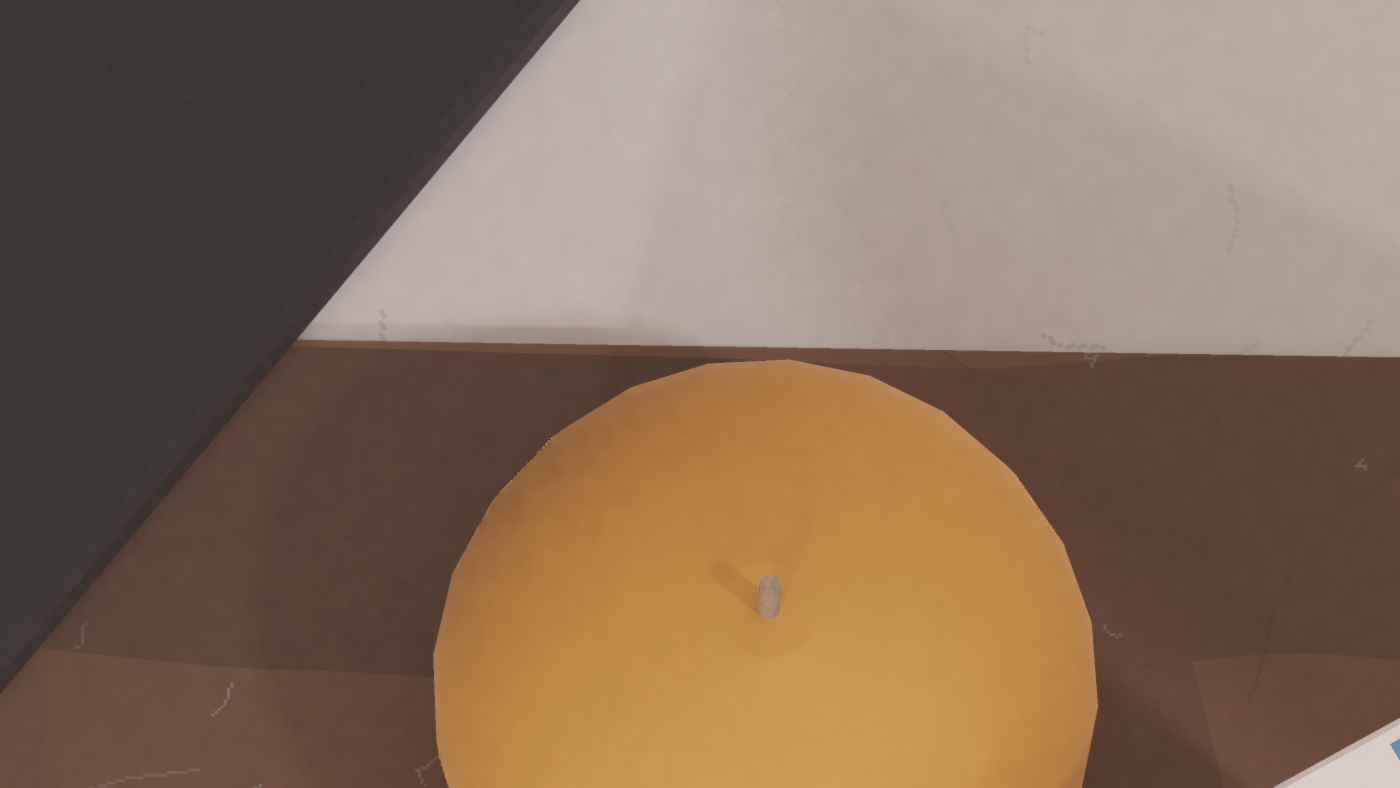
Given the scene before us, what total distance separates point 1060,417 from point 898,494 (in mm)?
79

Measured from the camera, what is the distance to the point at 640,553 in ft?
2.250

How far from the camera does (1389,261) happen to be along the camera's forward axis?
30.47 inches

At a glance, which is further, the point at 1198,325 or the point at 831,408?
the point at 1198,325

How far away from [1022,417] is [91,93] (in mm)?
127

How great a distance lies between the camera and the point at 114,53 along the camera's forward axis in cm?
77.0

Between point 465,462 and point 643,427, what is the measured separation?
0.069 m

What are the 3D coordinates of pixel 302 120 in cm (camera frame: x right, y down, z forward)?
(-5.1, -3.5, 76.7)

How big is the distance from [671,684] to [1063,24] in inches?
5.57

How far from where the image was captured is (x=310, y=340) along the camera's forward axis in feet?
2.522

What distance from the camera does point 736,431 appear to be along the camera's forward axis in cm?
69.4

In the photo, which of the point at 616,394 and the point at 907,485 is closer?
the point at 907,485

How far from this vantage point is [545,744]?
2.255 feet

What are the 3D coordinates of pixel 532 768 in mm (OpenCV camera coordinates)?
(-19, 43, 689)

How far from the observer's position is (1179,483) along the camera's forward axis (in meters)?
0.763

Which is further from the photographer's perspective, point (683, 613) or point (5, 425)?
point (5, 425)

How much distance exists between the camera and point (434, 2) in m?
0.772

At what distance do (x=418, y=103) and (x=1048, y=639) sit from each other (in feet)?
0.410

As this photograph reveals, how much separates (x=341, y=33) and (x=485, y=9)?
0.062 ft

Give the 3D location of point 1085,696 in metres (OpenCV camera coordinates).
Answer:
(0.046, 0.036, 0.704)

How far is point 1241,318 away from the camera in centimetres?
77.1
